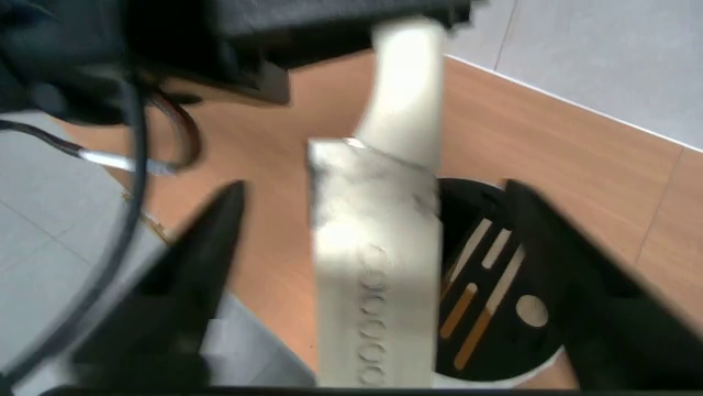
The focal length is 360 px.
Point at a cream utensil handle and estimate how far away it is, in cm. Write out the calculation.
Position in the image: (377, 227)
Edges: (312, 201), (437, 203)
Size in pixels = √((437 - 312)² + (203 - 201)²) = 125 px
Physical size ≈ 4.0 cm
Distance = focal length · physical size / size in pixels = 360 · 4.0 / 125 = 11.5 cm
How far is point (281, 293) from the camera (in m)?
0.456
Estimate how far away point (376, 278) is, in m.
0.114
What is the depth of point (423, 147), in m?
0.116
